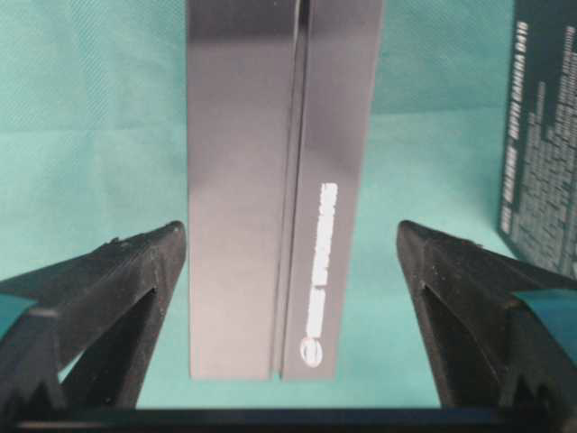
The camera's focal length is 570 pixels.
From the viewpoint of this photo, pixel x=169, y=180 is 27.1 cm away.
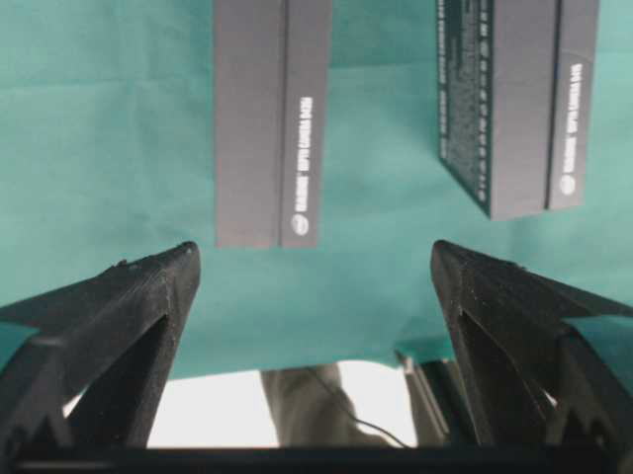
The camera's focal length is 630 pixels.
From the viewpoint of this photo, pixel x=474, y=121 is 35.8 cm away.
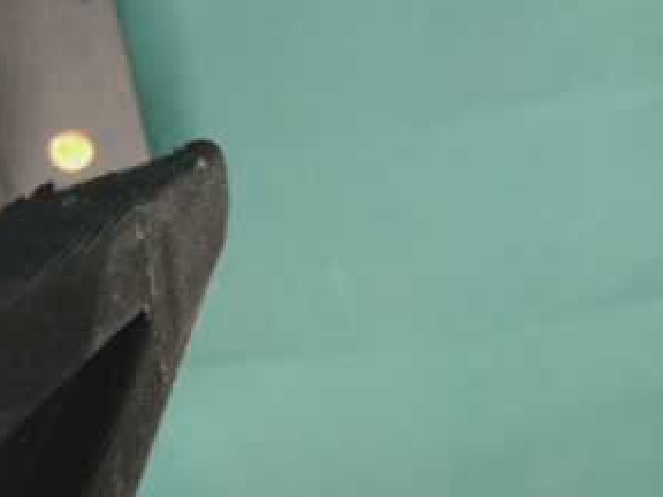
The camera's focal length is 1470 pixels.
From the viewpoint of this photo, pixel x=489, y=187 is 43.7 cm away.
